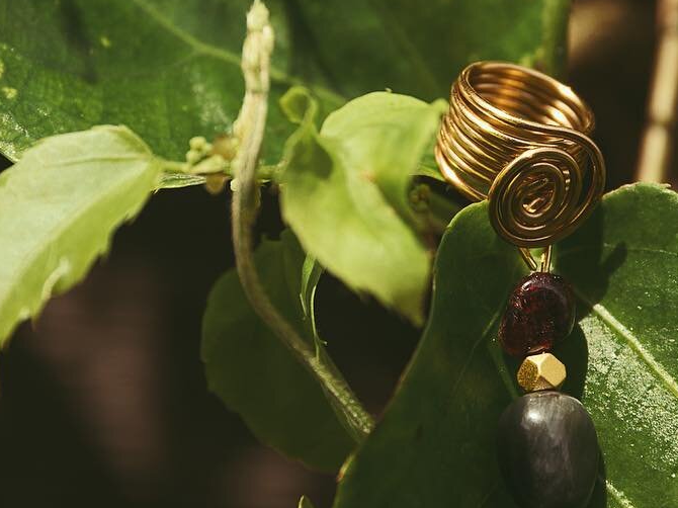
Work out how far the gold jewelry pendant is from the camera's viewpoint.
13.4 cm
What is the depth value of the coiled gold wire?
13.1 cm
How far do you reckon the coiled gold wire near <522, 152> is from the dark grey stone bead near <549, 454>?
1.9 cm
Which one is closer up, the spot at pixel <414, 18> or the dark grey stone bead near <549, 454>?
the dark grey stone bead near <549, 454>
